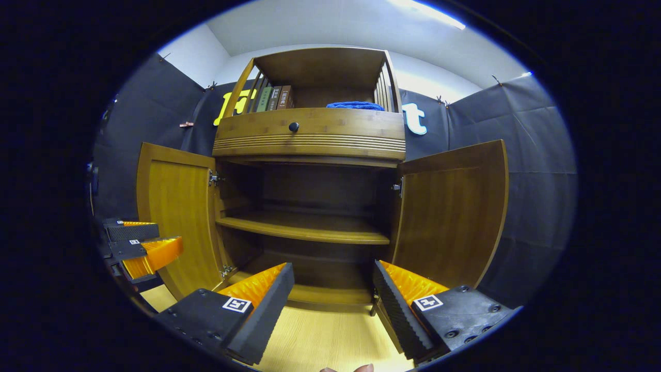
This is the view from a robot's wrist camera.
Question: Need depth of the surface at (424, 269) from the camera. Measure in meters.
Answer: 0.095 meters

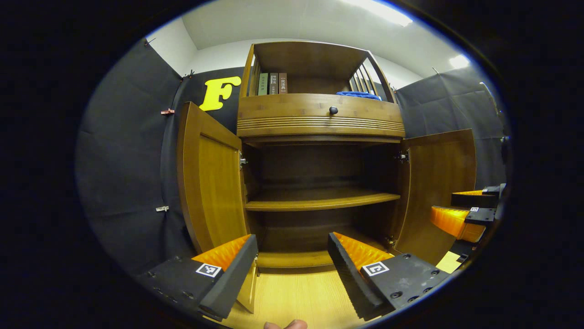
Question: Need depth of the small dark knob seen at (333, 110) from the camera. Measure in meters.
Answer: 0.382 meters

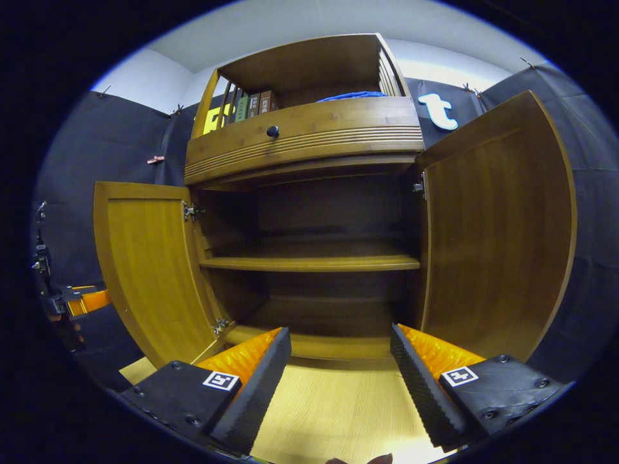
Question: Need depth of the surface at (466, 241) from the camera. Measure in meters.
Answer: 0.077 meters

